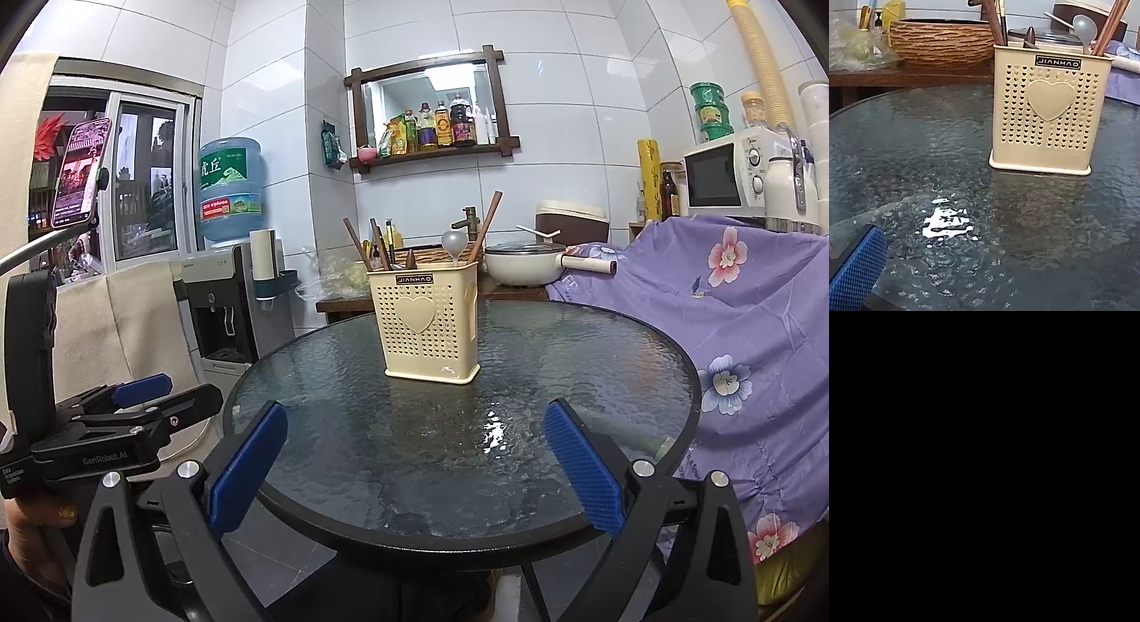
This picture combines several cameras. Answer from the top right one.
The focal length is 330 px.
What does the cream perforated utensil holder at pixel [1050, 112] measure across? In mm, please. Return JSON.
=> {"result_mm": 129}
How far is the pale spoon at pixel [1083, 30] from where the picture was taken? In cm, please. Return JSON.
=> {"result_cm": 41.5}
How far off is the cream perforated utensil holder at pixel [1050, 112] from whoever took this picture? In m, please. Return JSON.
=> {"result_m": 0.391}
